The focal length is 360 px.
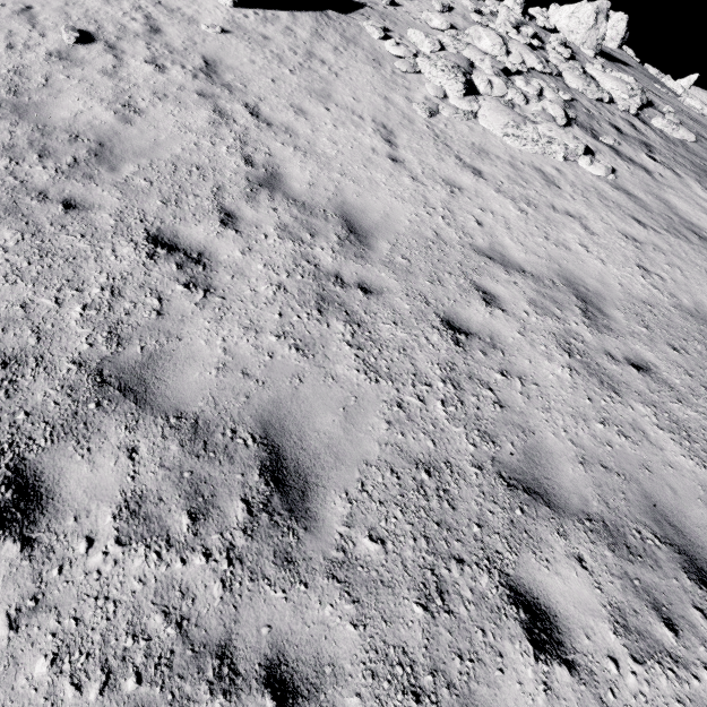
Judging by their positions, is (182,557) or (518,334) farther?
(518,334)

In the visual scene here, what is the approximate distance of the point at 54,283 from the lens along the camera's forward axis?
13.3 feet

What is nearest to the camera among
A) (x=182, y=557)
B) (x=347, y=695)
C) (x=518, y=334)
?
(x=347, y=695)

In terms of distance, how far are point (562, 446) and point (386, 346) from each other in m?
2.33

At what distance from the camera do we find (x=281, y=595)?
2.68 m

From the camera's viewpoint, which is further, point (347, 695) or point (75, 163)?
point (75, 163)

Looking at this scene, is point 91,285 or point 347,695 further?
point 91,285

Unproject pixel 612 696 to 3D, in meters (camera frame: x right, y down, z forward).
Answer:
(1.94, 2.56, 2.70)

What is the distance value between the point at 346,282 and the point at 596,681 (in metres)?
4.64

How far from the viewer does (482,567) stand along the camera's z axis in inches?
123

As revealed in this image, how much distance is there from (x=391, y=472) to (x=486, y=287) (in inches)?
144

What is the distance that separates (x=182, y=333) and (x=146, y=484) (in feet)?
5.55

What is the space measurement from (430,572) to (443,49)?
1547 centimetres

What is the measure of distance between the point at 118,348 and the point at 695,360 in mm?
8089

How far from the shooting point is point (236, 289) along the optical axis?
15.1ft

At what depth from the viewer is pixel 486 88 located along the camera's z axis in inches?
436

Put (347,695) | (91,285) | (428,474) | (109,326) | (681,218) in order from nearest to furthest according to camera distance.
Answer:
(347,695) < (428,474) < (109,326) < (91,285) < (681,218)

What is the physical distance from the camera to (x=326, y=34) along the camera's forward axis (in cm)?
1100

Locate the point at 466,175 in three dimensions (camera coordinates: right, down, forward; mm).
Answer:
(2511, -3937, 8043)

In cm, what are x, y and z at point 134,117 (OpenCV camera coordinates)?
(-394, -424, 650)

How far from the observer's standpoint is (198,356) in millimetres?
3874

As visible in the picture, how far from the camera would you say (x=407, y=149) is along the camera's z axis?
26.6ft

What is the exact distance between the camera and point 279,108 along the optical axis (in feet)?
25.7
